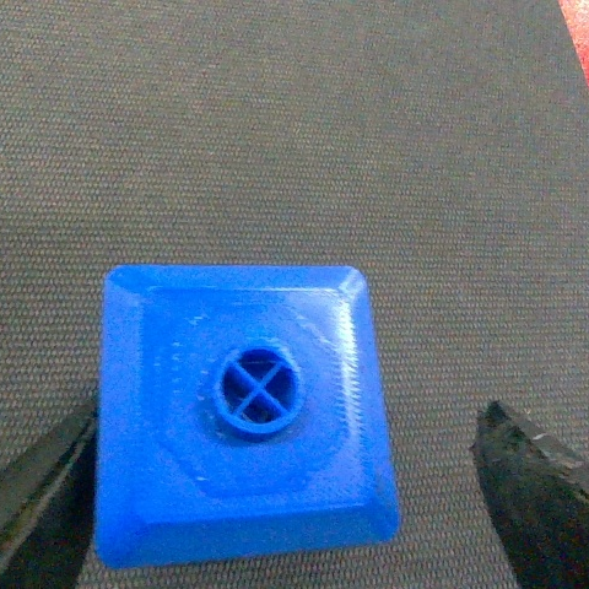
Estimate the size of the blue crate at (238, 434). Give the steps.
Physical size ≈ 4.5 cm
Endpoints: (225, 266), (249, 555)
Size in pixels = √((249 - 225)² + (555 - 266)²) = 290 px
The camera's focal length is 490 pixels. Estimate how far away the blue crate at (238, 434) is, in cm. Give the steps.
Depth = focal length × physical size / size in pixels = 490 × 4.5 / 290 = 7.6 cm
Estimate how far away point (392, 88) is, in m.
0.18
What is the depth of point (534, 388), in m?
0.15
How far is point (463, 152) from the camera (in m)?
0.17
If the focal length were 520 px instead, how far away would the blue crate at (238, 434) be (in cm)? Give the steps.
Depth = focal length × physical size / size in pixels = 520 × 4.5 / 290 = 8.1 cm
